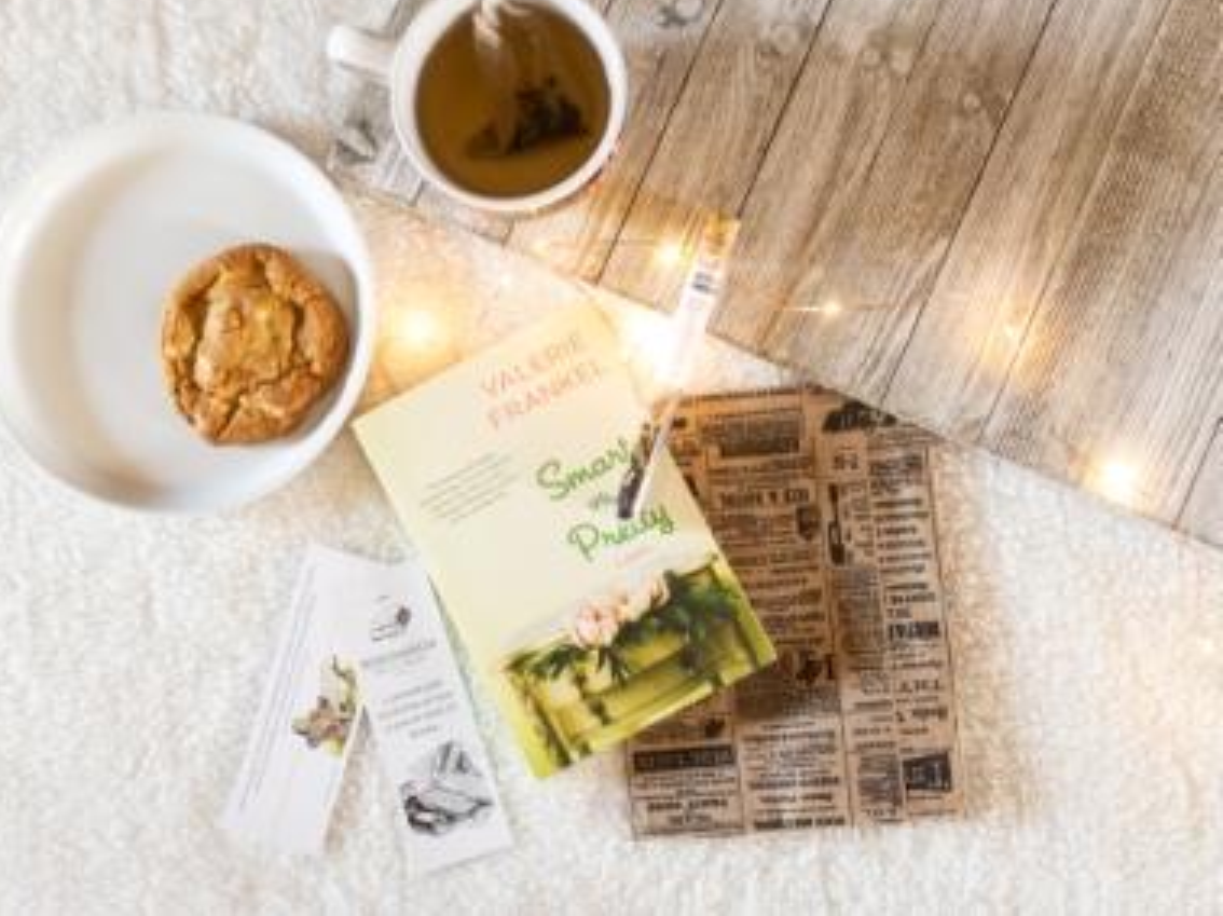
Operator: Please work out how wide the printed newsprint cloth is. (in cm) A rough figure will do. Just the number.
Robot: 16
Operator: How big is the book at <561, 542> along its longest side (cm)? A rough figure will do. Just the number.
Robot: 20
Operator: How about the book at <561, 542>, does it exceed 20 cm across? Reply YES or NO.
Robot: NO
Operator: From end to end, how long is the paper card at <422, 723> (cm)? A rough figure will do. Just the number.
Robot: 15
